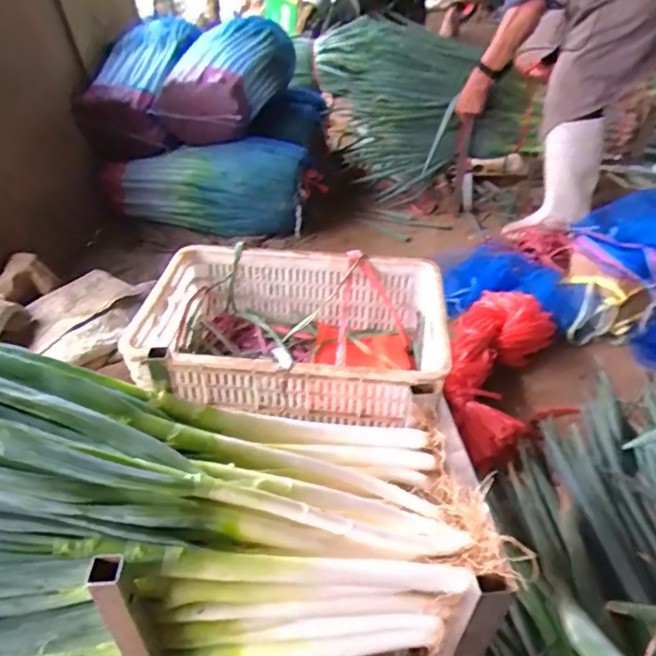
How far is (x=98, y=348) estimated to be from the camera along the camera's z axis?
3.558 feet

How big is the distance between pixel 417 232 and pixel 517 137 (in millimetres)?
421

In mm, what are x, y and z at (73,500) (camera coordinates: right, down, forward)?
(-228, 154, 499)

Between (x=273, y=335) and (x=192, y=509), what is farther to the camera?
(x=273, y=335)

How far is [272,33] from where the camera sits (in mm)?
1645

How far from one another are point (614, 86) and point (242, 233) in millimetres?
1136

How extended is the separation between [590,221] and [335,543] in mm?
1135

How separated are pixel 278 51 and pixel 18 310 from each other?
105.5 cm

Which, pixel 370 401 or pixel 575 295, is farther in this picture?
pixel 575 295

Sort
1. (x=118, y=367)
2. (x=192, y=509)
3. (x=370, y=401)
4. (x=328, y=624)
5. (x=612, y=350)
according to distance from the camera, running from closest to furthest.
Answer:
(x=192, y=509)
(x=328, y=624)
(x=370, y=401)
(x=118, y=367)
(x=612, y=350)

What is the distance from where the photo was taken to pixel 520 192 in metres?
2.006

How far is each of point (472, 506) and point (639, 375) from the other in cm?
86.4

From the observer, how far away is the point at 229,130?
1567 mm

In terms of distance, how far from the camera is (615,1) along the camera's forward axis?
4.607ft

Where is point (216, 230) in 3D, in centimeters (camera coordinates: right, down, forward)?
(-33.9, -29.5, 169.7)

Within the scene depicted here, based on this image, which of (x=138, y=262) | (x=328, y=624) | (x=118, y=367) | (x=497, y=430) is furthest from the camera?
(x=138, y=262)

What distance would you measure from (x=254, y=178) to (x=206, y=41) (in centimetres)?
40.3

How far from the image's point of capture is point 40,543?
1.616ft

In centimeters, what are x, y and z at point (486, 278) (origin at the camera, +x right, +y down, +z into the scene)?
(41.0, -12.8, 144.8)

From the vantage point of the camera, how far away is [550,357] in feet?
4.303

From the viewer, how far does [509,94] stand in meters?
1.591

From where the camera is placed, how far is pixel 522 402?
1198 millimetres
